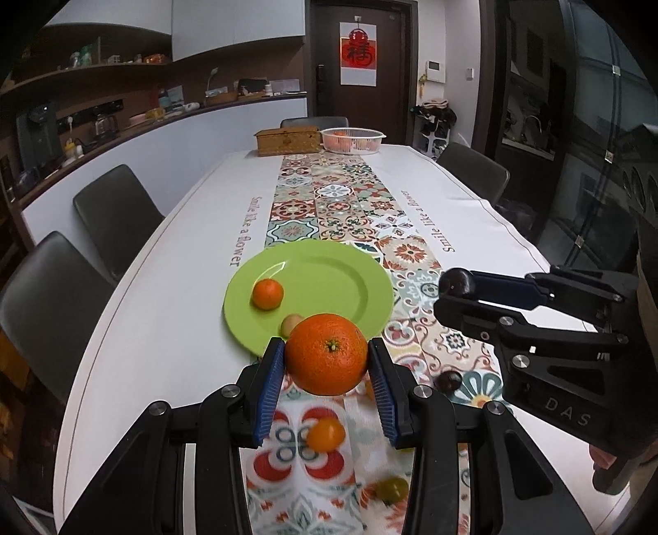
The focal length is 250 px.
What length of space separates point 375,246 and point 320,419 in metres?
0.298

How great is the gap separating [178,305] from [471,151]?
93.8cm

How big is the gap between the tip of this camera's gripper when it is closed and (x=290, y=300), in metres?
0.206

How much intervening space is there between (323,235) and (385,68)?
7.512ft

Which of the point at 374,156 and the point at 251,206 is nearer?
the point at 251,206

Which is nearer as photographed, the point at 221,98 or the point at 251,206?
the point at 251,206

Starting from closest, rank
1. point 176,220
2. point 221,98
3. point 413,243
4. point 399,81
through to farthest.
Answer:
point 413,243, point 176,220, point 221,98, point 399,81

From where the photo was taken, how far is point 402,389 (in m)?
0.081

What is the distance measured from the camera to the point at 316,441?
18.4cm

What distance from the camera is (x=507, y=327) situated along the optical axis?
9.0 cm

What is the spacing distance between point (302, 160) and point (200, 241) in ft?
1.801

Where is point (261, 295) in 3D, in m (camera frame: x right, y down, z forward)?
(-0.079, 0.020, 0.301)

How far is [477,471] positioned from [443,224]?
51.8 cm

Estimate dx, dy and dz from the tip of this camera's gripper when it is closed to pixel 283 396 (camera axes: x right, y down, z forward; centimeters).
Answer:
(-4.4, 8.5, 10.8)

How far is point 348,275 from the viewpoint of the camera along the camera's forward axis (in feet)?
1.188

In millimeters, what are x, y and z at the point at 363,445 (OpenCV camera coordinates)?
(35, 155, 197)

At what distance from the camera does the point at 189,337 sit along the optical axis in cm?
28.9

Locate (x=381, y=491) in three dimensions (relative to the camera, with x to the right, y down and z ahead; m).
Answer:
(0.046, 0.173, 0.149)

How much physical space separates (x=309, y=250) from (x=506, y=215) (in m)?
2.075

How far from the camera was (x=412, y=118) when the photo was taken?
6.163ft

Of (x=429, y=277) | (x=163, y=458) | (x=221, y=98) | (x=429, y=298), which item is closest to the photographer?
(x=163, y=458)

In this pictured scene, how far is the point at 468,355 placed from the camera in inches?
10.33

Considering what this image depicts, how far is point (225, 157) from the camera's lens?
975 millimetres

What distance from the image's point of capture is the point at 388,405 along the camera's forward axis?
0.078 meters

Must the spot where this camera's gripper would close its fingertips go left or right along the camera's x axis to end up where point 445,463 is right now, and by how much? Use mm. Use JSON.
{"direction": "right", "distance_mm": 30}

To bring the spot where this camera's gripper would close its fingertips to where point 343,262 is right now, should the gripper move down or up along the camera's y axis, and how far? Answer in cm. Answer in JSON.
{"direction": "up", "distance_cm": 6.0}

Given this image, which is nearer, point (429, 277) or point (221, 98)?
point (429, 277)
